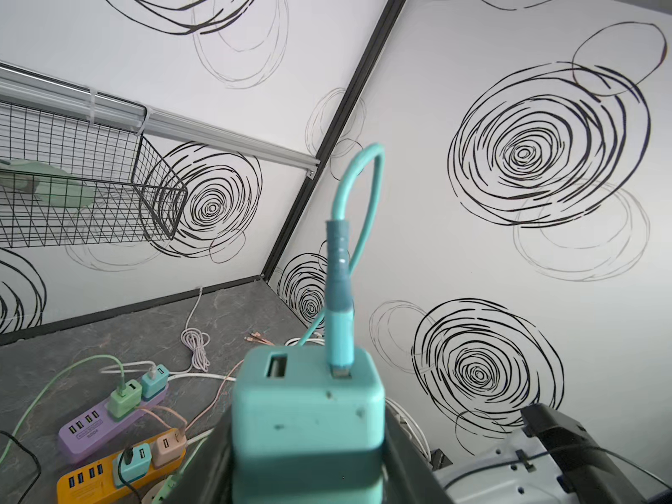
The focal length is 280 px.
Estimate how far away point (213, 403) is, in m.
0.577
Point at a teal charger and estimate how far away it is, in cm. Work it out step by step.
Location: (307, 427)
Endpoints: (232, 424), (384, 424)
Size in the image = 384 - 232 = 152 px
Actual size ≈ 3.9 cm
Distance from the camera = focal length × actual size / size in the image = 280 × 3.9 / 152 = 7.2 cm
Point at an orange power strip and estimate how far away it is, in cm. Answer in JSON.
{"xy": [86, 485], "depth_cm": 38.1}
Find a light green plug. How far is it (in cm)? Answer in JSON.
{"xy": [125, 397], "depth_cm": 44.1}
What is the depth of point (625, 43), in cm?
50.5
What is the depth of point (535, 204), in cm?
59.8
